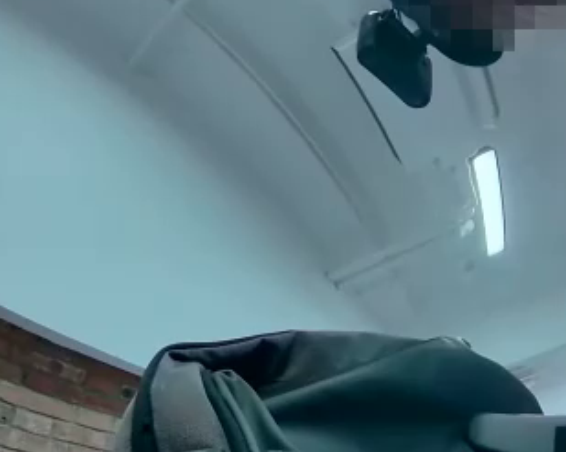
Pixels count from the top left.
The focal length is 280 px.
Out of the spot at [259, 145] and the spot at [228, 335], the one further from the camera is the spot at [259, 145].
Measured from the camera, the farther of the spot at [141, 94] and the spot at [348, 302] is the spot at [348, 302].
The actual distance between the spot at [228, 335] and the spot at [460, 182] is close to 2.2 m.
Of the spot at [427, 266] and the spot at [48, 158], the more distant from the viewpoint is the spot at [427, 266].
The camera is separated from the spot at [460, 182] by 2.2 m.
